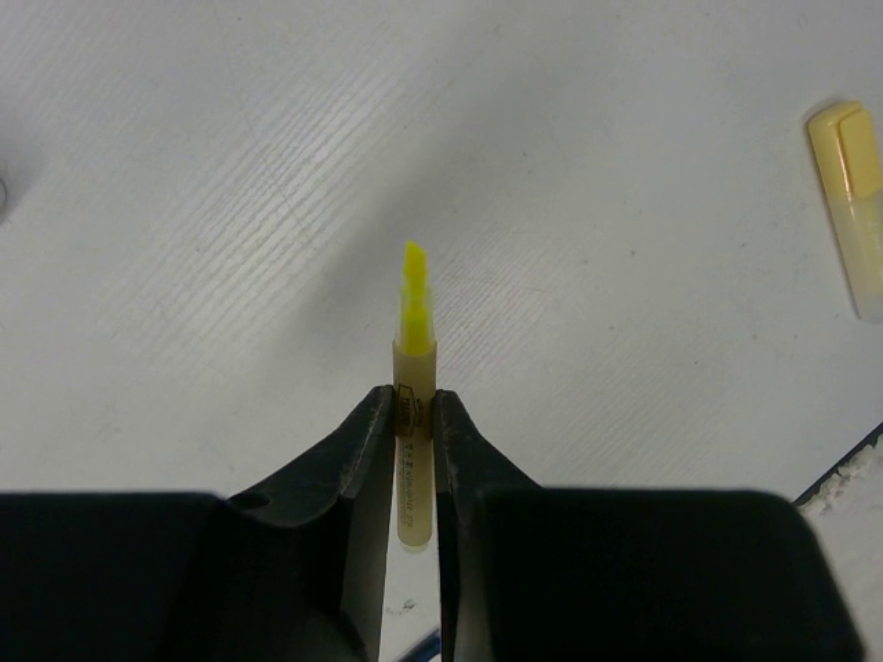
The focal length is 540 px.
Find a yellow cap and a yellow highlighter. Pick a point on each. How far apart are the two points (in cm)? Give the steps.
Yellow cap: at (842, 130), depth ≈ 25.5 cm
Yellow highlighter: at (415, 337), depth ≈ 12.8 cm
Offset in the image plane ≈ 22.2 cm
Depth offset = 25.5 - 12.8 = 12.7 cm
Total distance = √(offset in the image plane² + depth offset²) = √(22.2² + 12.7²) = 25.6 cm
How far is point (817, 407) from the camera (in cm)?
30.9
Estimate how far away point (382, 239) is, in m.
0.25
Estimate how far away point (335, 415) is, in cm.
27.2
